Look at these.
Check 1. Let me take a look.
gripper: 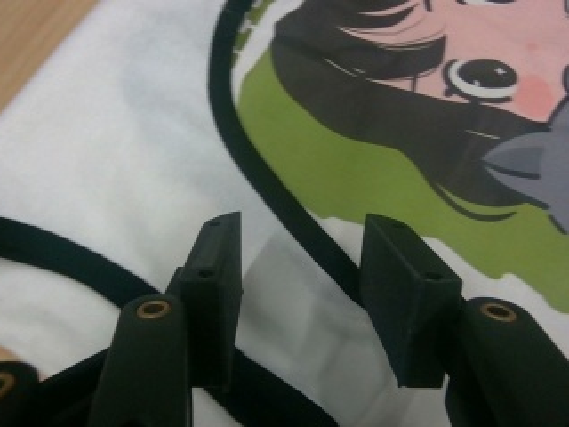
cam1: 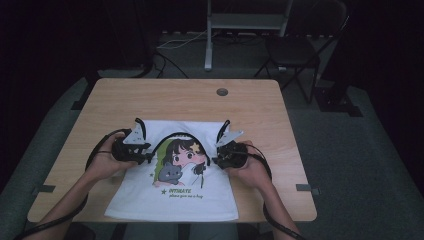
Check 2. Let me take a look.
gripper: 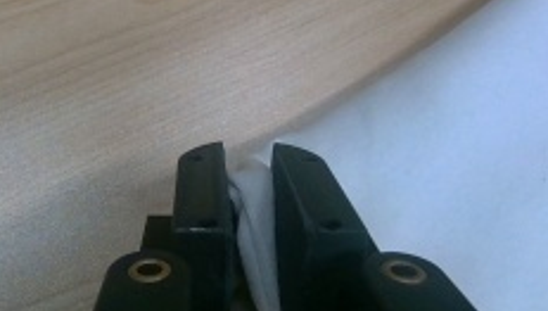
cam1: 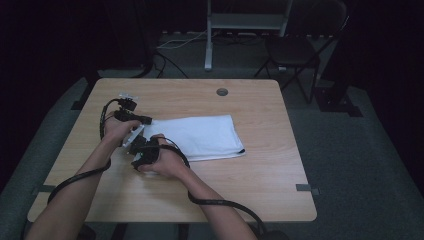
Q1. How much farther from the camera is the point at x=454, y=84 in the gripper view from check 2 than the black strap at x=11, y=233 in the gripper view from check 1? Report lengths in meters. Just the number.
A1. 0.026

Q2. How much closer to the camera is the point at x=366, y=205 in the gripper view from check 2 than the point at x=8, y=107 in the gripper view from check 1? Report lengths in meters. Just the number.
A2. 0.039

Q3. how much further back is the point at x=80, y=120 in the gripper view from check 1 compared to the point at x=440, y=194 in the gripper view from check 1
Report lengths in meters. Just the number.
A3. 0.027

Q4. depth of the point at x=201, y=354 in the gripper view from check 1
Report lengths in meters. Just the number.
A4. 0.072

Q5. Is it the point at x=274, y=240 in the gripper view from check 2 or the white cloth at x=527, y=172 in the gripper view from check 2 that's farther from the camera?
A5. white cloth at x=527, y=172 in the gripper view from check 2

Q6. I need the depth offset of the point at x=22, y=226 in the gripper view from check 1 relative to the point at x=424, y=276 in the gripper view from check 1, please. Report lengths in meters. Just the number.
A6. 0.064

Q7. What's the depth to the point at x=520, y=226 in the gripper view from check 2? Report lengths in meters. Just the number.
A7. 0.138

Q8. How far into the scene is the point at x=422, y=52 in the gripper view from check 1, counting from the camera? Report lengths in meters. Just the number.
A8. 0.141

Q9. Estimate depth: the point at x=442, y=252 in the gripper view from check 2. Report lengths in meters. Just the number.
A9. 0.120

